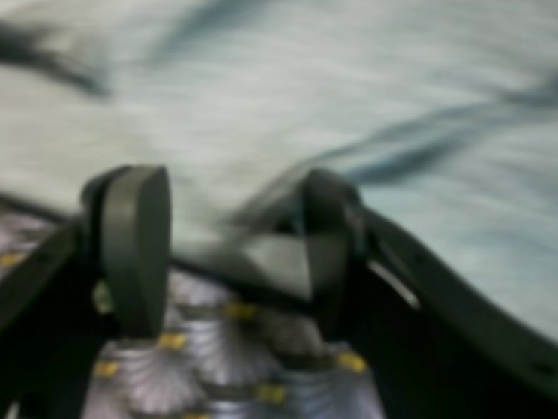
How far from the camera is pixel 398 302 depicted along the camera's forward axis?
7.7 centimetres

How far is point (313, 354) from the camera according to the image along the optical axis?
135mm

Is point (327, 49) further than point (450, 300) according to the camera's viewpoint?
Yes

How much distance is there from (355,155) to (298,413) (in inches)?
3.49

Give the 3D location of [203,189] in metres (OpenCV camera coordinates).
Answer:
(-0.029, -0.007, 0.155)

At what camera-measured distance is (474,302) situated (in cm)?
7.0

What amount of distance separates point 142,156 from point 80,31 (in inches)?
2.90

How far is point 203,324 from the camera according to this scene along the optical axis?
143mm

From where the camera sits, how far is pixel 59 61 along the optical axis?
18.3cm

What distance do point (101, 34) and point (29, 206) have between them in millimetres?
84

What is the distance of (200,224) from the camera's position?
15.2 centimetres

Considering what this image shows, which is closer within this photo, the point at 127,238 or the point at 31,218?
the point at 127,238

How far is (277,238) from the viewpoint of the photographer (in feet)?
0.481

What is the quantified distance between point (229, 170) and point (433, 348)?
10.5 centimetres

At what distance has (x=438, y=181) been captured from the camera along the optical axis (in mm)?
143

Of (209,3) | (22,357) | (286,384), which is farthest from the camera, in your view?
(209,3)

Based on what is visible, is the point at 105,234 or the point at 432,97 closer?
the point at 105,234

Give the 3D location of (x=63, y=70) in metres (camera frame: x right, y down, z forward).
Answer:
(-0.099, -0.063, 0.181)

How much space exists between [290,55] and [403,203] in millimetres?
72

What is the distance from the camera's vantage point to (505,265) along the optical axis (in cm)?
13.3

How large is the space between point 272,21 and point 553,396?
0.515 feet

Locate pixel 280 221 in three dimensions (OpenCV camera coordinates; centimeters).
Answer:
(0.0, 0.5, 14.8)

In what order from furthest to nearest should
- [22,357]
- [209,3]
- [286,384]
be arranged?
[209,3]
[286,384]
[22,357]
